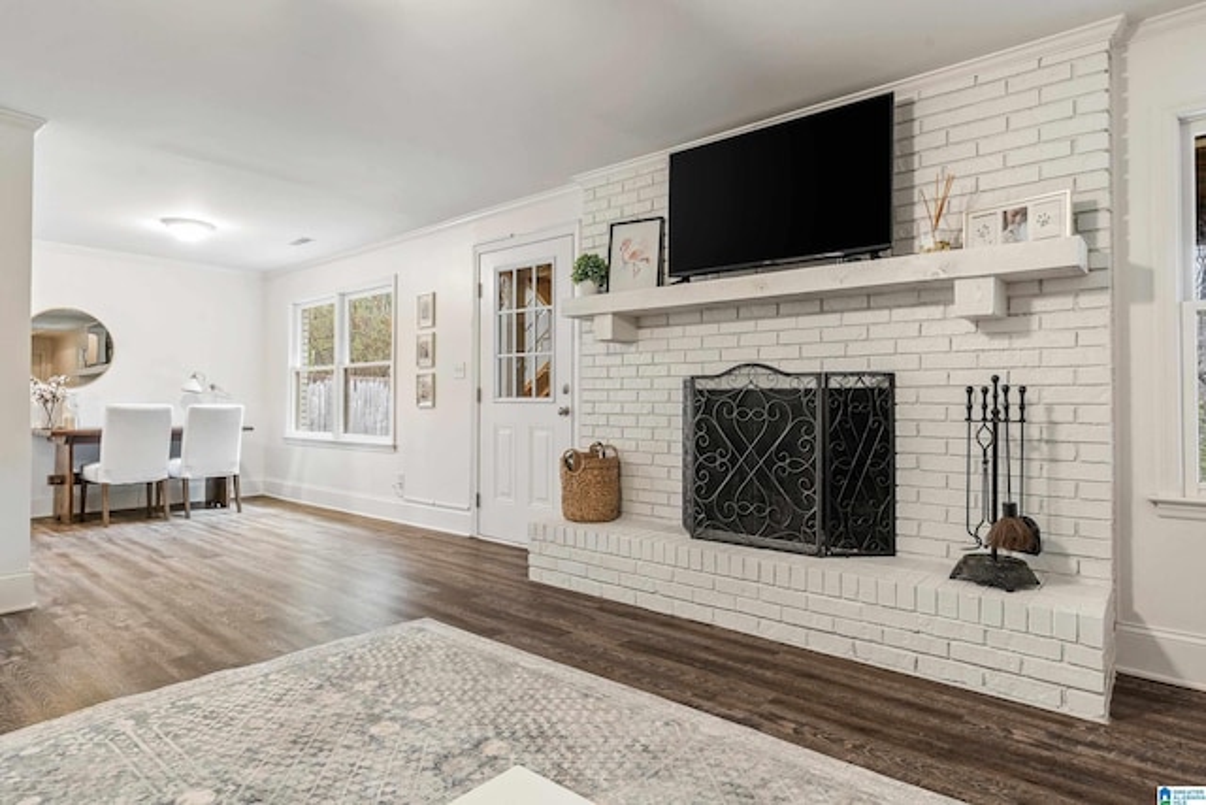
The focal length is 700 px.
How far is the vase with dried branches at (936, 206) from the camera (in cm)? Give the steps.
Edge pixels: (940, 173), (934, 251)
Physical size ≈ 33.5 cm
Size in the image = sqrt((940 - 934)^2 + (251 - 173)^2) = 78 px
Depth = focal length * physical size / size in the image = 700 * 33.5 / 78 = 300.6 cm
